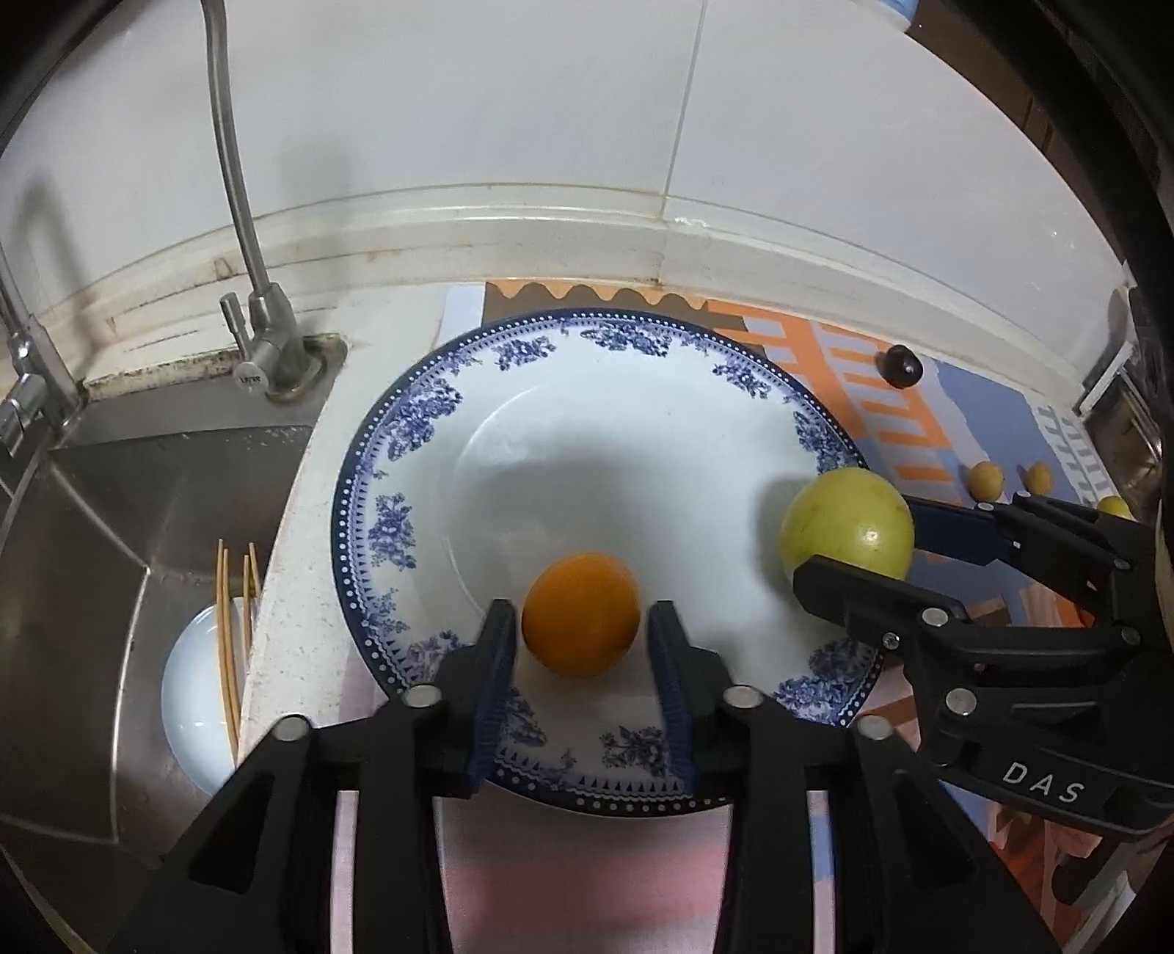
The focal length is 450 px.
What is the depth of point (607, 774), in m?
0.10
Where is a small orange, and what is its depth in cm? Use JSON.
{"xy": [580, 614], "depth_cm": 11.0}
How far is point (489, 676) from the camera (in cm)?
8.8
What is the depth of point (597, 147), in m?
0.20
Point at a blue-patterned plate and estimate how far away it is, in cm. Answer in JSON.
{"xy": [552, 435], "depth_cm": 17.8}
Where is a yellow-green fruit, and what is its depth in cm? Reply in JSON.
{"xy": [850, 514], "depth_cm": 11.7}
